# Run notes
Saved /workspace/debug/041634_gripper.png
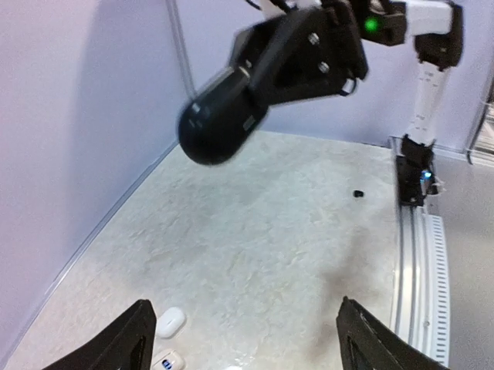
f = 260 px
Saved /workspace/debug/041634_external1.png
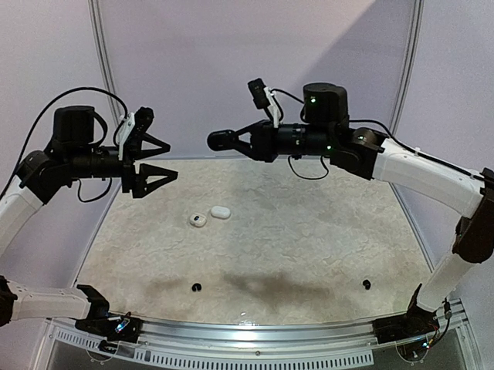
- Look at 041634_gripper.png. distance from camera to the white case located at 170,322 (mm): 410
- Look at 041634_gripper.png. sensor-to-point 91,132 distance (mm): 596
